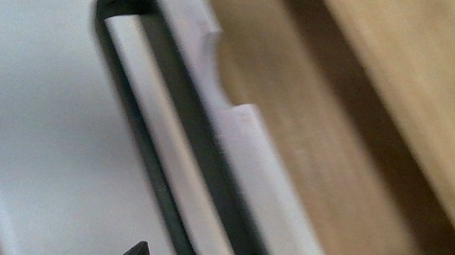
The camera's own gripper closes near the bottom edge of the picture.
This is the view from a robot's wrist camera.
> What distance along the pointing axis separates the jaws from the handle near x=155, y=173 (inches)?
2.9 in.
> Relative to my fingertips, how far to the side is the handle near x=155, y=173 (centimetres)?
6.0 cm to the left.
